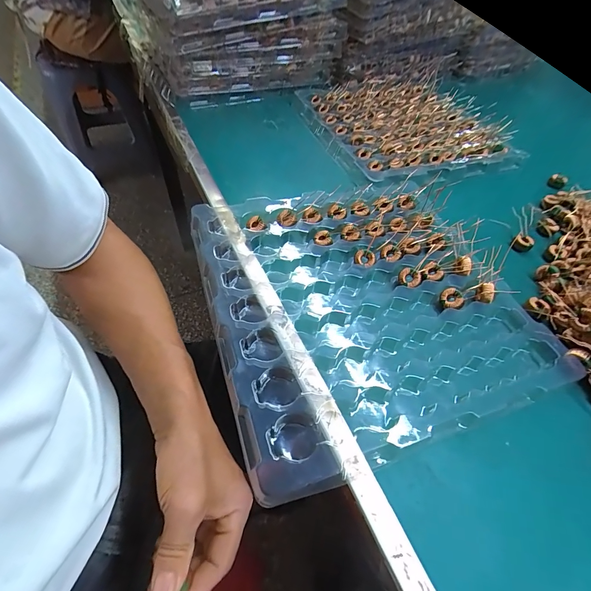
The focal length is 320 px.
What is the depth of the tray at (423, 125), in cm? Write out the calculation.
Opposite edges: (312, 132), (510, 124)
Physical size ≈ 34.0 cm
Size in the image = √((510 − 312)² + (132 − 124)²) = 198 px
Depth = focal length × physical size ÷ size in the image = 320 × 34.0 ÷ 198 = 54.9 cm
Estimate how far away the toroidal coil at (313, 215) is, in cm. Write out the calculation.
Opposite edges: (301, 218), (322, 218)
Physical size ≈ 2.4 cm
Size in the image = 322 − 301 = 21 px
Depth = focal length × physical size ÷ size in the image = 320 × 2.4 ÷ 21 = 36.6 cm
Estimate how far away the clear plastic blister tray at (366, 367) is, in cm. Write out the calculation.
Opposite edges: (242, 448), (581, 364)
Physical size ≈ 34.6 cm
Size in the image = √((581 − 242)² + (448 − 364)²) = 349 px
Depth = focal length × physical size ÷ size in the image = 320 × 34.6 ÷ 349 = 31.7 cm
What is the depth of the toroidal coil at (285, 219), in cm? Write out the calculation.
Opposite edges: (276, 219), (297, 219)
Physical size ≈ 2.4 cm
Size in the image = 297 − 276 = 21 px
Depth = focal length × physical size ÷ size in the image = 320 × 2.4 ÷ 21 = 36.6 cm
